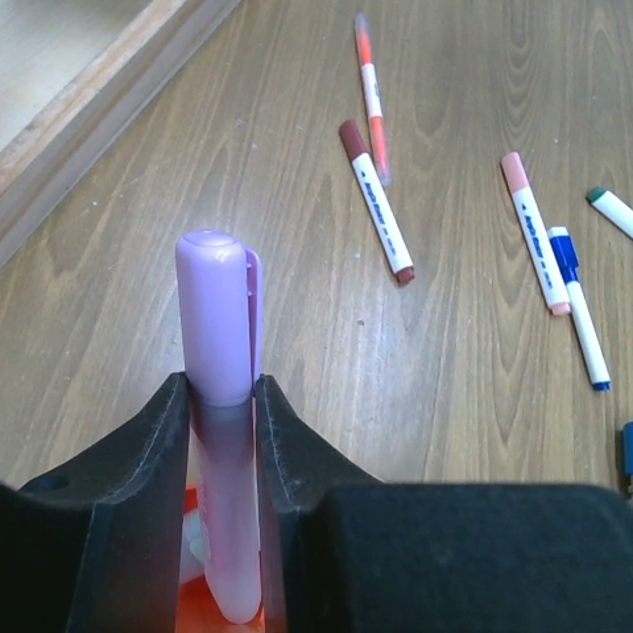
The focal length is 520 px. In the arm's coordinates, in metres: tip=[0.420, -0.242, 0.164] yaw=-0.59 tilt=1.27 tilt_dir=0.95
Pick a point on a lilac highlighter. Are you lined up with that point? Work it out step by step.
Lilac highlighter: pixel (216, 331)
Where the gripper would land if lowered straight down: (224, 387)
Error right in the image ~ -0.004 m
Error up in the image ~ 0.007 m
Image right, in the arm's axes = (cos(yaw), sin(yaw)) = (cos(-0.59), sin(-0.59)) = (0.831, -0.556)
Image up, in the arm's axes = (-sin(yaw), cos(yaw)) = (0.556, 0.831)
Move = error right * image right + error up * image up = -0.004 * (0.831, -0.556) + 0.007 * (0.556, 0.831) = (0.001, 0.008) m
Goal = tip + move = (0.420, -0.242) + (0.001, 0.008) = (0.421, -0.234) m
Distance to move = sqrt(0.001**2 + 0.008**2) = 0.008 m
Lined up (within 0.02 m)? 0.008 < 0.02, so yes
